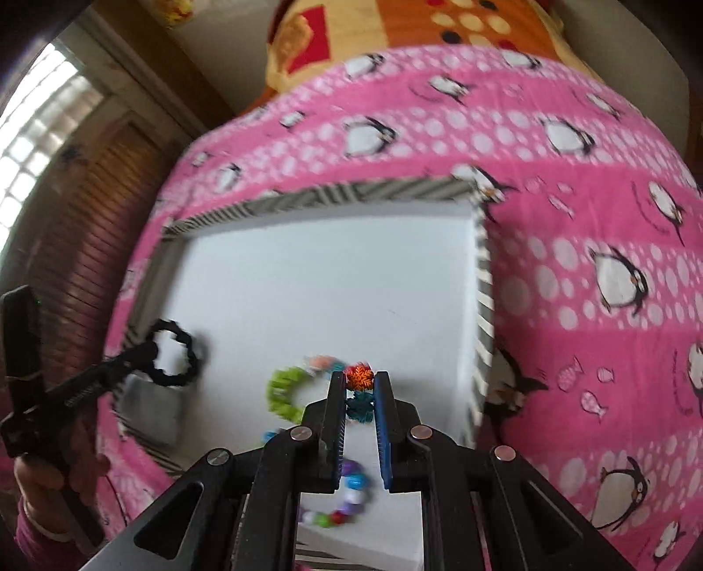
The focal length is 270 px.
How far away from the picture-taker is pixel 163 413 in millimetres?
170

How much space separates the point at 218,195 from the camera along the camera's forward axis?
293mm

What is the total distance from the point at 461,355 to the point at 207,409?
0.19 meters

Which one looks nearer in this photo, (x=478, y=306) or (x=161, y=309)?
(x=478, y=306)

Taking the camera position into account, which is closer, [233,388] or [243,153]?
[233,388]

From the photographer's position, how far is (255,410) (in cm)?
17.1

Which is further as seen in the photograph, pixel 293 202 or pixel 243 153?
pixel 243 153

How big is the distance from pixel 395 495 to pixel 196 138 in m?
0.83

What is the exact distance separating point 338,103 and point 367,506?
0.37 meters

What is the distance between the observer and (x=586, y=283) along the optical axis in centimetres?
12.4

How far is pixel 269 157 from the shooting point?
267mm

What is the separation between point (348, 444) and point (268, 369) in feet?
0.25

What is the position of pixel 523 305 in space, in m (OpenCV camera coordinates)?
(0.100, -0.003, 0.137)

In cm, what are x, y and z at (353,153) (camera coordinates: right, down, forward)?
(-0.1, -14.8, 22.4)

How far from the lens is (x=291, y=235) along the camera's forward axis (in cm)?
21.3

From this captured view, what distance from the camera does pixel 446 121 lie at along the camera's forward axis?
0.19 metres

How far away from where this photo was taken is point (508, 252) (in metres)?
0.15

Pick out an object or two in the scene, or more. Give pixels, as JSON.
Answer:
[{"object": "colourful flower-bead bracelet", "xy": [360, 376]}]
